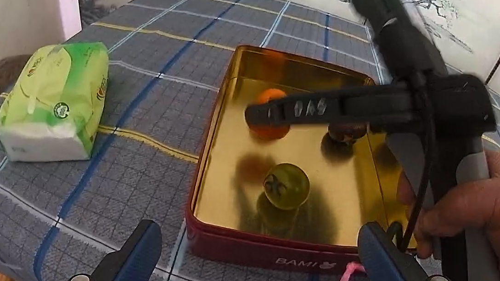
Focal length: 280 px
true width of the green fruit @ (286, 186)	3.8 cm
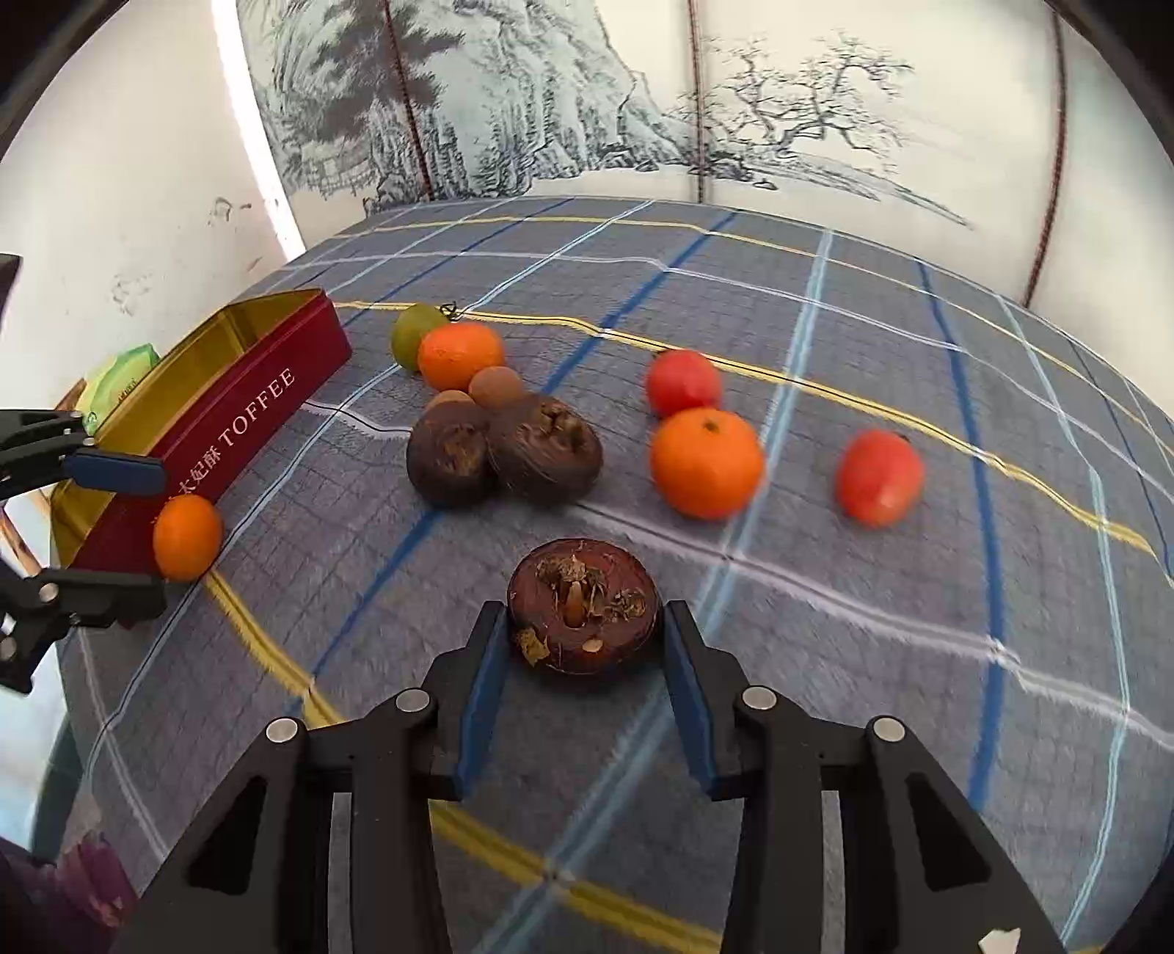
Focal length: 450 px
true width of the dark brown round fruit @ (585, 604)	3.8 cm
